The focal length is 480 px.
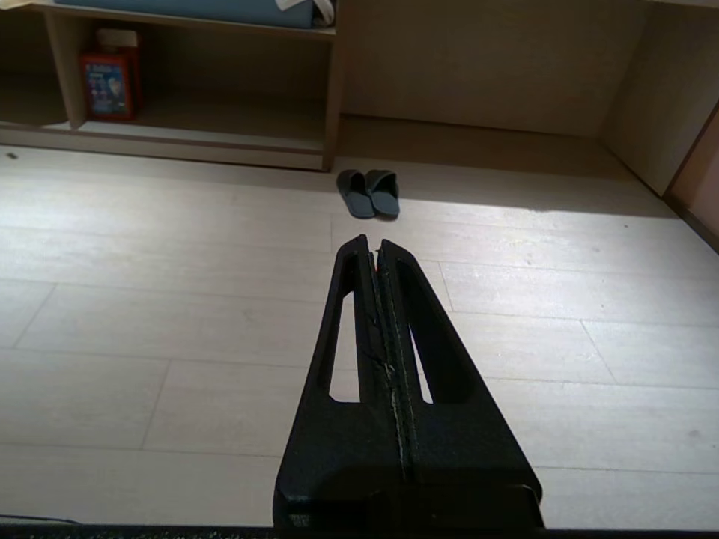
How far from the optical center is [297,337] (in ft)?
3.30

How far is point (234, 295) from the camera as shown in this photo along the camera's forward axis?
1.08 meters

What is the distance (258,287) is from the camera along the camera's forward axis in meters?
1.11

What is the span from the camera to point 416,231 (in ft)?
4.52

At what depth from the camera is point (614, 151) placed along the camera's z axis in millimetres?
2025

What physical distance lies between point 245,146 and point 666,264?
1.30 metres

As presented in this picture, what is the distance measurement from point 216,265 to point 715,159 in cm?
153.2

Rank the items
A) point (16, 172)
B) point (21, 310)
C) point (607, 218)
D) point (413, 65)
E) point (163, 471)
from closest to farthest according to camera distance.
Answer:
point (163, 471) < point (21, 310) < point (16, 172) < point (607, 218) < point (413, 65)

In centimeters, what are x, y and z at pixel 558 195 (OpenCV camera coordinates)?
(66.9, -25.1, 166.6)

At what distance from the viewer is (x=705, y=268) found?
1419 millimetres

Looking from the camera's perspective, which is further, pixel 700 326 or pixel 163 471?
pixel 700 326

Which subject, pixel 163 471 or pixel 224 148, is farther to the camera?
pixel 224 148

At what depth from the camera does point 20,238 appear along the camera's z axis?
3.688 feet

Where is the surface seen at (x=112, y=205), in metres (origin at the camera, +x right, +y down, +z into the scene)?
(-0.678, -0.176, 1.284)

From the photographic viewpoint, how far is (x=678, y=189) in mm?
1677

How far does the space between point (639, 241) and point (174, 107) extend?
1596mm

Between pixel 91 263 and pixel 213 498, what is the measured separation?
2.168 ft

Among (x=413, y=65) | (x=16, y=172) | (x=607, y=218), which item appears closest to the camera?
(x=16, y=172)

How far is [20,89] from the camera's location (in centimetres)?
163.1

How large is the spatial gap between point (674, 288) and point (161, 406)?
129.7 cm

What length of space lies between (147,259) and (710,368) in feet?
4.29

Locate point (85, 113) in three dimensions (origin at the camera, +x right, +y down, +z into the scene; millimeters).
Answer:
(-889, -506, 1512)

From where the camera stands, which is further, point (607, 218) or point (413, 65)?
point (413, 65)
